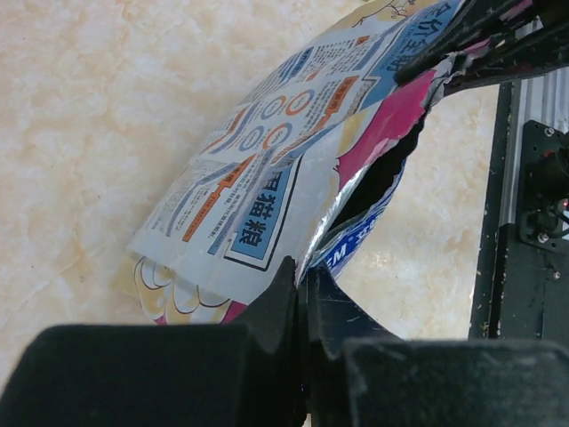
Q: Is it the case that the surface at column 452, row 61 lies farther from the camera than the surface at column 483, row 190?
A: No
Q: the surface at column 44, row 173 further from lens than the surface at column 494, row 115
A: No
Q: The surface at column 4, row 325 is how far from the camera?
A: From where the picture was taken, the surface at column 4, row 325 is about 370 mm away.
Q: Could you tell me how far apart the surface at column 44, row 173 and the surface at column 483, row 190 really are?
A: Measured in 3D, the distance from the surface at column 44, row 173 to the surface at column 483, row 190 is 541 mm.
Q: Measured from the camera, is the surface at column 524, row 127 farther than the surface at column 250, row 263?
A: Yes
